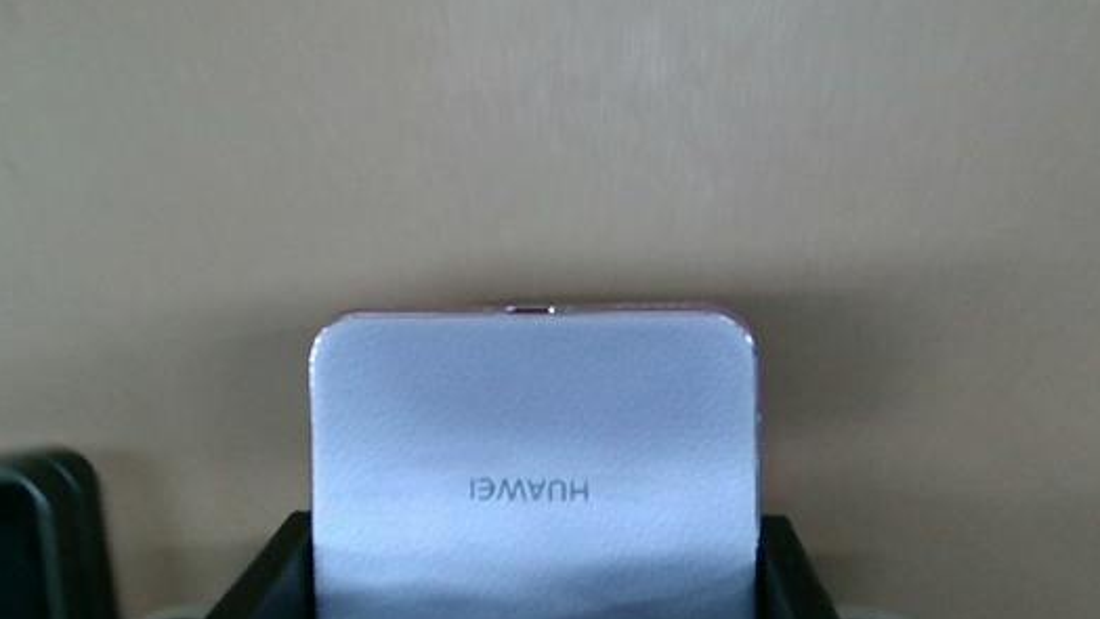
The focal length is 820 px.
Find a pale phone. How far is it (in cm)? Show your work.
Pixel: (534, 475)
Opposite edges: (313, 517), (756, 517)
Span in pixels = 756 − 313 = 443 px
True span ≈ 7.0 cm
Depth = focal length × true span / span in pixels = 820 × 7.0 / 443 = 13.0 cm
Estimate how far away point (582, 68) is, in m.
0.157
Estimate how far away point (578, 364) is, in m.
0.128
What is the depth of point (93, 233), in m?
0.164
